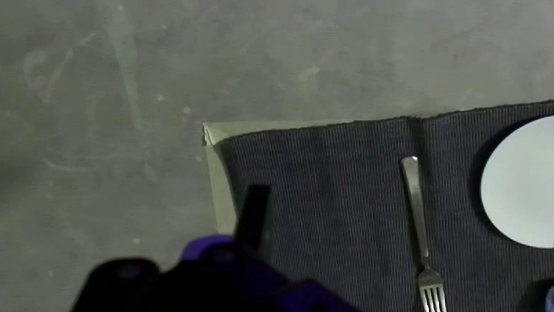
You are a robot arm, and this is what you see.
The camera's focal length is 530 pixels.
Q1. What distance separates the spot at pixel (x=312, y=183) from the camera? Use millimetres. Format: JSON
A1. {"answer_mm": 547}

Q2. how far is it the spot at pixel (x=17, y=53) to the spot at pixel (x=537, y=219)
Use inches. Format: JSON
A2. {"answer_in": 21.3}

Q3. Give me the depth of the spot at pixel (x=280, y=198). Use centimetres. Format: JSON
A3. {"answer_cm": 56.2}

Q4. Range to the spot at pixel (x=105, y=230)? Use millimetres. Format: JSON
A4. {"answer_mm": 616}

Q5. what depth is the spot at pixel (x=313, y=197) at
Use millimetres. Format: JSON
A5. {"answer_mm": 553}

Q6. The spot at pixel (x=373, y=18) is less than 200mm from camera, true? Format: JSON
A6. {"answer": false}

